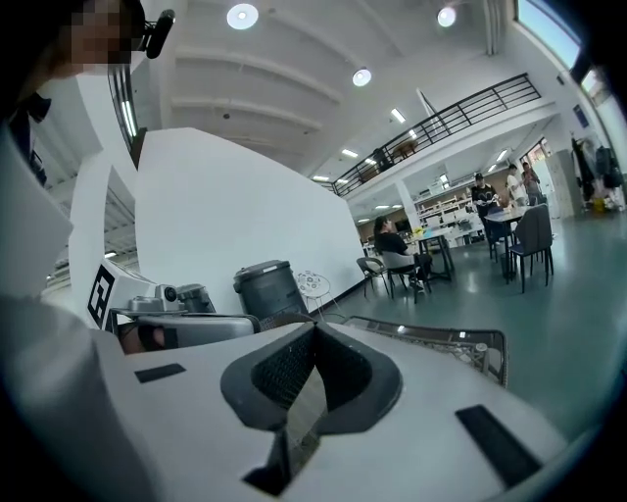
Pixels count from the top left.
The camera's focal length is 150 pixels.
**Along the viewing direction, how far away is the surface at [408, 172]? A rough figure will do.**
3.53 m

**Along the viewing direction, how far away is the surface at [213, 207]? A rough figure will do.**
1.58 m

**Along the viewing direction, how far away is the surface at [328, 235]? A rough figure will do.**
2.75 m

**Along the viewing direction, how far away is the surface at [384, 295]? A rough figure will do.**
2.19 m

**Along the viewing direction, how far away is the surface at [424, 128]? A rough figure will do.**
2.83 m

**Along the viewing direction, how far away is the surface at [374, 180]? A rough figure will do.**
4.28 m

